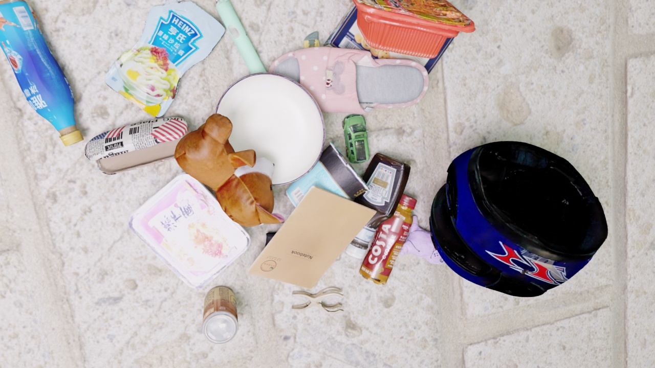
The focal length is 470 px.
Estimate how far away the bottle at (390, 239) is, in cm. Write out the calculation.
Opposite edges: (409, 196), (370, 280)
Real size ≈ 17.7 cm
Apparent size = √((409 - 370)² + (280 - 196)²) = 93 px
Depth = focal length × real size / apparent size = 470 × 17.7 / 93 = 89.5 cm
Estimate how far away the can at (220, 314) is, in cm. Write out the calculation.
Opposite edges: (220, 286), (220, 343)
Real size ≈ 10.0 cm
Apparent size = 343 - 286 = 57 px
Depth = focal length × real size / apparent size = 470 × 10.0 / 57 = 82.5 cm
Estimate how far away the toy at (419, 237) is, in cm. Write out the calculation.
Opposite edges: (401, 248), (444, 262)
Real size ≈ 8.9 cm
Apparent size = √((444 - 401)² + (262 - 248)²) = 45 px
Depth = focal length × real size / apparent size = 470 × 8.9 / 45 = 93.0 cm
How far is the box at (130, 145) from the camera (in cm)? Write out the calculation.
Opposite edges: (87, 158), (188, 129)
Real size ≈ 16.9 cm
Apparent size = √((188 - 87)² + (158 - 129)²) = 105 px
Depth = focal length × real size / apparent size = 470 × 16.9 / 105 = 75.6 cm
